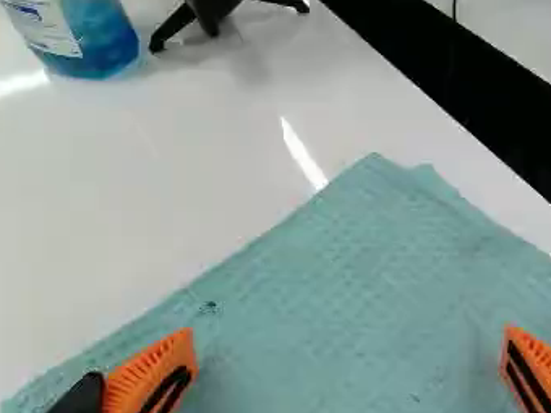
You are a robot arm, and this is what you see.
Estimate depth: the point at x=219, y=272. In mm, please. 224 millimeters from the camera.
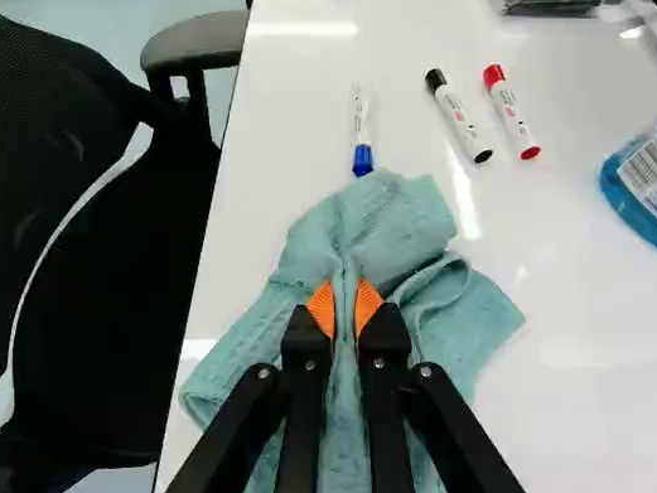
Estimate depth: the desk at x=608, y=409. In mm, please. 174 millimeters from the camera.
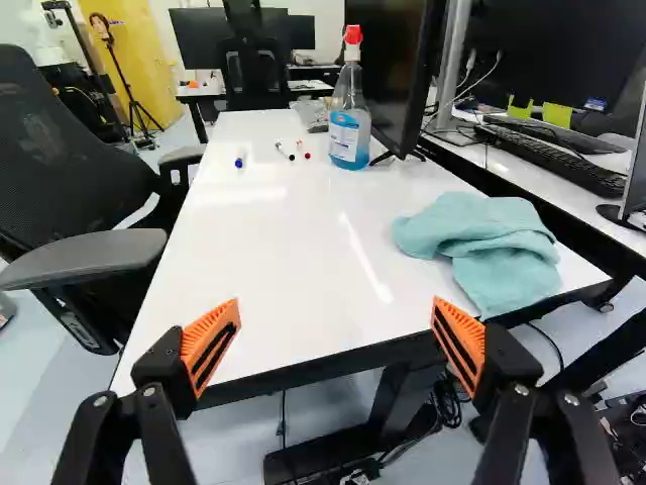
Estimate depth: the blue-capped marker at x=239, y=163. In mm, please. 601 millimeters from the camera.
